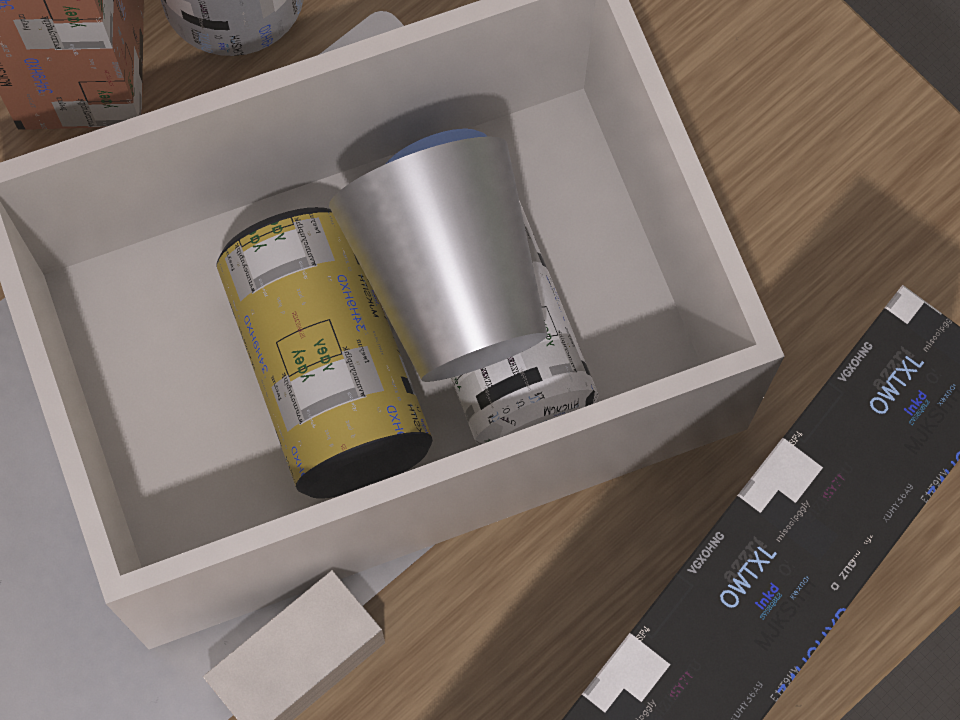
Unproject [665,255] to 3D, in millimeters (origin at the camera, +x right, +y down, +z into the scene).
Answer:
(89, -50, 986)

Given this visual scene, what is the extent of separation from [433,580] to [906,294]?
28.5 centimetres

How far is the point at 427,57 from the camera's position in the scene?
93.3 cm

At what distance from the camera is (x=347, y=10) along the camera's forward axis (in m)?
1.050

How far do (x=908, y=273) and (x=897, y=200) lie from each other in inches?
1.51

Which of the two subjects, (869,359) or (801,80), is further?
(801,80)

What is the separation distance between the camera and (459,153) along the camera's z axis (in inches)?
34.52

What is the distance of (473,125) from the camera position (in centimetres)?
102.7

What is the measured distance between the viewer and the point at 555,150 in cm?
102.5

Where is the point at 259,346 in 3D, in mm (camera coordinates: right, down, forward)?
(-100, -6, 940)

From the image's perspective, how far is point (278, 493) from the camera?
38.33 inches

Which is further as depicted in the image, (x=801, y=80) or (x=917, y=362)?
(x=801, y=80)

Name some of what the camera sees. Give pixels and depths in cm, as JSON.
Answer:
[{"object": "cup", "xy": [447, 255], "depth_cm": 87.2}, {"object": "block", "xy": [297, 654], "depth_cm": 91.6}]

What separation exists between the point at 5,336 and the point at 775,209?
0.381m

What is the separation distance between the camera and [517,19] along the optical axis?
93.0 centimetres

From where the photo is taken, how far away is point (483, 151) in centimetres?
88.5

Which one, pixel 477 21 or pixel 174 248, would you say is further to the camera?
pixel 174 248

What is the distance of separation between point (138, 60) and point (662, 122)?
0.921 feet
